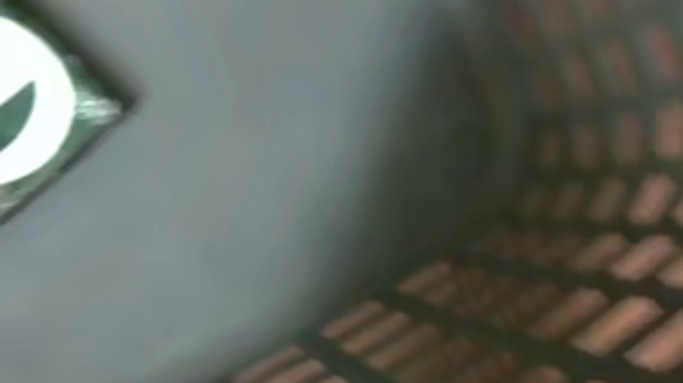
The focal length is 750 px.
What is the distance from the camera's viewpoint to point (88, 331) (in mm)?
268

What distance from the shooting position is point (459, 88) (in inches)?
12.47

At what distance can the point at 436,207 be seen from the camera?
308 mm

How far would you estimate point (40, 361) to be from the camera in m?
0.264

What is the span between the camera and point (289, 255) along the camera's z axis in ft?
0.952
